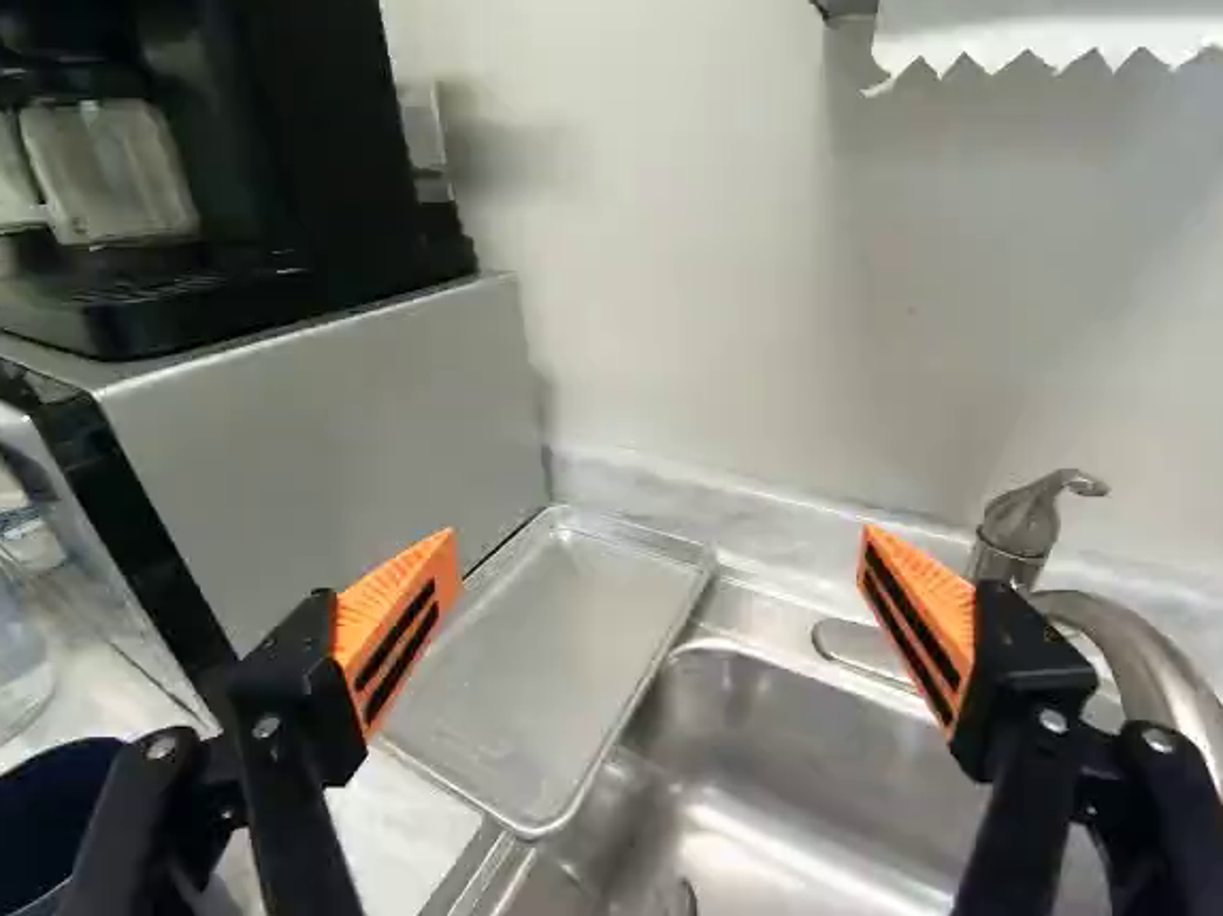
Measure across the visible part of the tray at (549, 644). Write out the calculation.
Actual span ~ 32.1 cm
Opposite edges: (462, 795), (621, 523)
Apparent span = sqrt((621 - 462)**2 + (795 - 523)**2) = 315 px
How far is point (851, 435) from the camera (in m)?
0.52
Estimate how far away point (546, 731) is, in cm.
42.1
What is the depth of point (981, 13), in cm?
21.6
